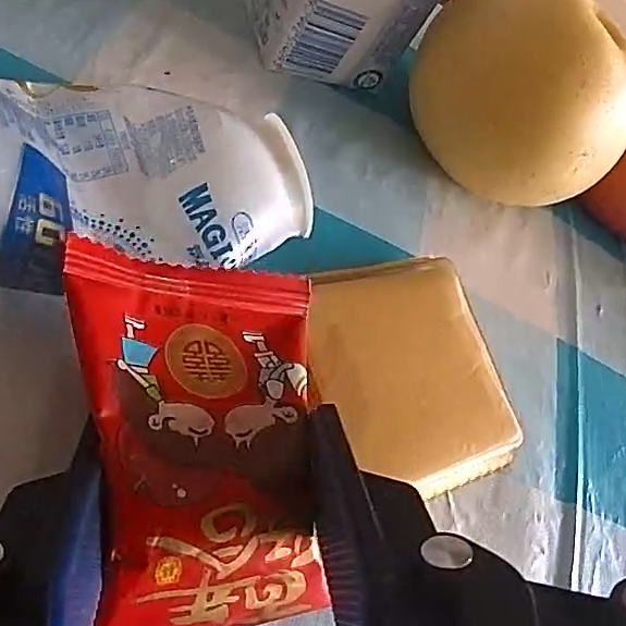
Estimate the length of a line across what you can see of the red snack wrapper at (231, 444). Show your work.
True size ~ 3.4 cm
Endpoints: (100, 452), (305, 441)
Apparent size = sqrt((305 - 100)**2 + (452 - 441)**2) = 205 px
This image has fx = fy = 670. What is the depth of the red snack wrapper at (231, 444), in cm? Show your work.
Depth = focal length * true size / apparent size = 670 * 3.4 / 205 = 11.1 cm
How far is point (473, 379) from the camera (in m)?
0.158
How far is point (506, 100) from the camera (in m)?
0.179
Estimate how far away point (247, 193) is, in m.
0.148
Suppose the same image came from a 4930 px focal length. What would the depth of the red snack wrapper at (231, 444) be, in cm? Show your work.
Depth = focal length * true size / apparent size = 4930 * 3.4 / 205 = 81.8 cm
